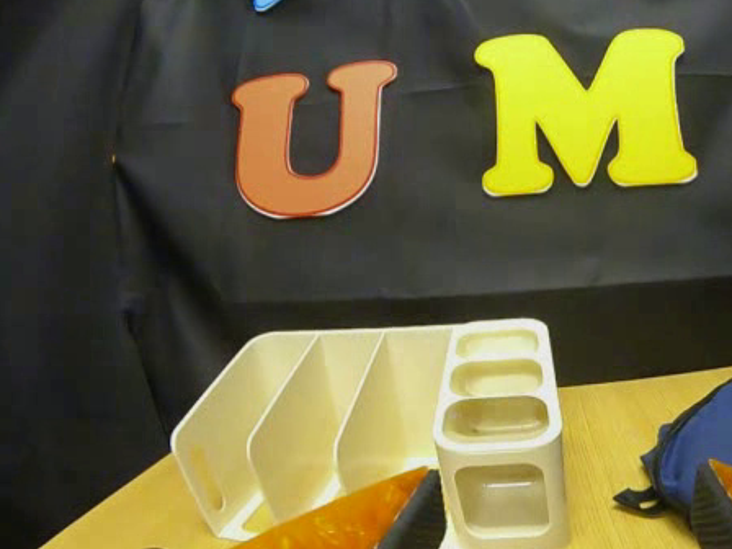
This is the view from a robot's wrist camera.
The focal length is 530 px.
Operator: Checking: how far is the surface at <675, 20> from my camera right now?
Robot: around 674 millimetres
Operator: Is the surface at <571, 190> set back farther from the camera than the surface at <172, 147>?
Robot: nope
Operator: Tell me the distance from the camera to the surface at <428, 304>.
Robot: around 839 millimetres
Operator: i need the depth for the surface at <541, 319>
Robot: around 789 millimetres
